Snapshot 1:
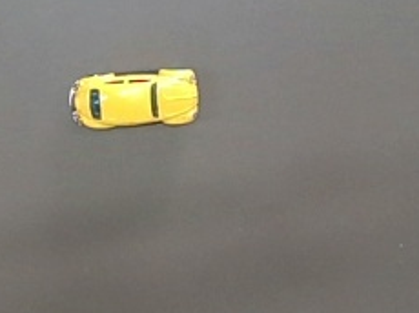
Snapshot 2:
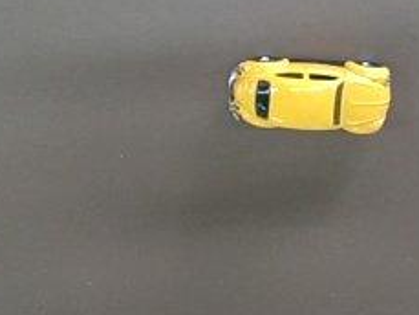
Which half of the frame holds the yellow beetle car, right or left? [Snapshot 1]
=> left
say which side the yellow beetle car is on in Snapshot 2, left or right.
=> right
